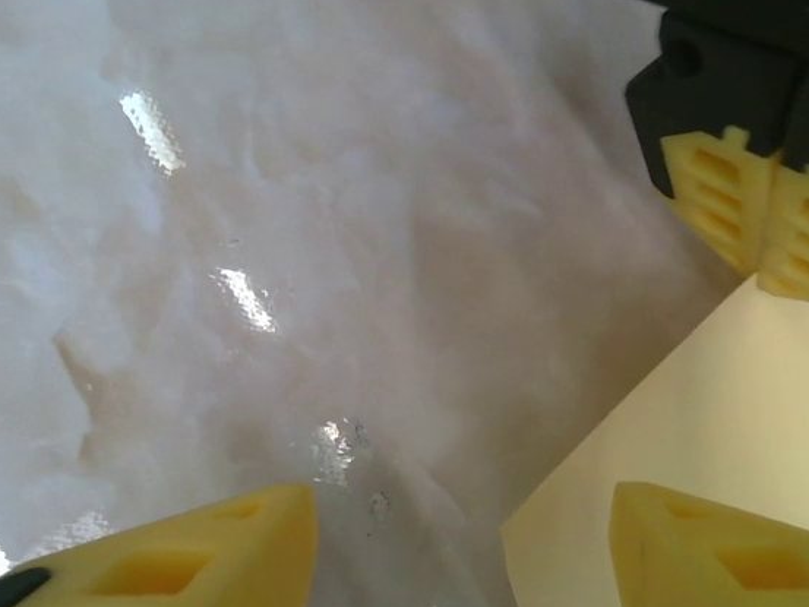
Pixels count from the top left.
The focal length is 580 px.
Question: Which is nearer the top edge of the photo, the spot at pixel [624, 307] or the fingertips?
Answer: the spot at pixel [624, 307]

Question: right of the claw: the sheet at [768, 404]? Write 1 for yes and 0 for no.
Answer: 1

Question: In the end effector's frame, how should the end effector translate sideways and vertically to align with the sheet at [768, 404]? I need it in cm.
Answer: right 8.5; down 2.5

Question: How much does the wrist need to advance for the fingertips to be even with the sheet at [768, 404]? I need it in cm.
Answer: 6.1

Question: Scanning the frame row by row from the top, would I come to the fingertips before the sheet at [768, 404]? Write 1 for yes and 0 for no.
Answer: 0

